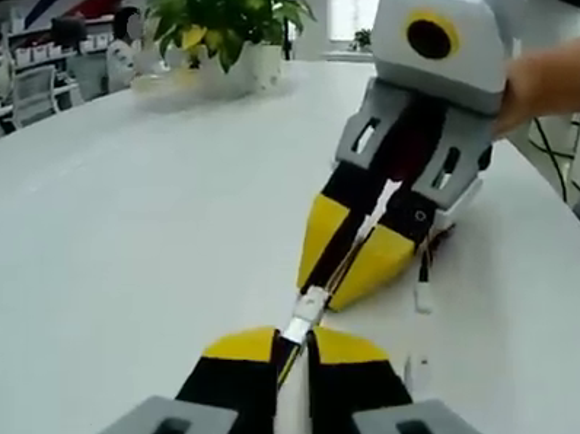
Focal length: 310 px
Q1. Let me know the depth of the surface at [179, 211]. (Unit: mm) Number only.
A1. 236

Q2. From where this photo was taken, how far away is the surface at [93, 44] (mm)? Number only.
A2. 3564

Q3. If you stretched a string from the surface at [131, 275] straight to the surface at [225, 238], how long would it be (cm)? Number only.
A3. 6.8

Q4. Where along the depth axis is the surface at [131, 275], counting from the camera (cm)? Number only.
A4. 17.1

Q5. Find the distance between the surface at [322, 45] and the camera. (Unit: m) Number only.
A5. 4.283

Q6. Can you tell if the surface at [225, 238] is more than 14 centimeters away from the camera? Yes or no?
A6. yes

